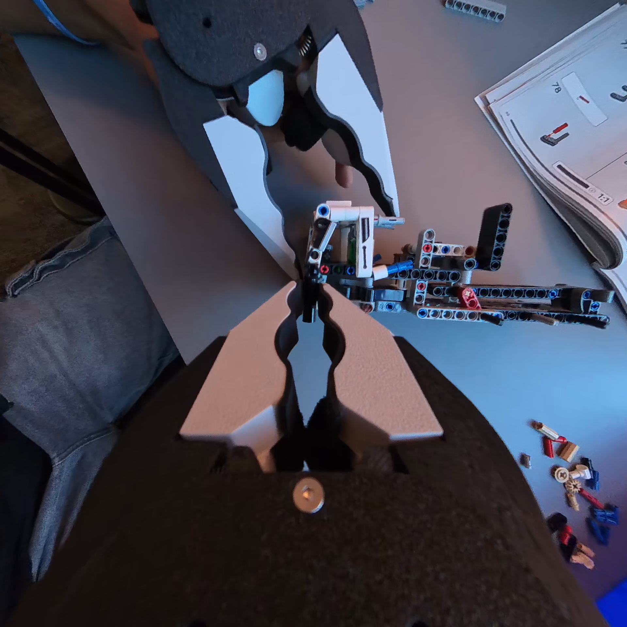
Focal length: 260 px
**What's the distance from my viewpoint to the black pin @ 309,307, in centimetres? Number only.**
14.7

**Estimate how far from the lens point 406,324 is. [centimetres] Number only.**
22.8

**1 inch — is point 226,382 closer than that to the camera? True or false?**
False

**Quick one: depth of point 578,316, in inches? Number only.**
6.9

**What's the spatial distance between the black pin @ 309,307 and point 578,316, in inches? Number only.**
7.1

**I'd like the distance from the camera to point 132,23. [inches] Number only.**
6.2

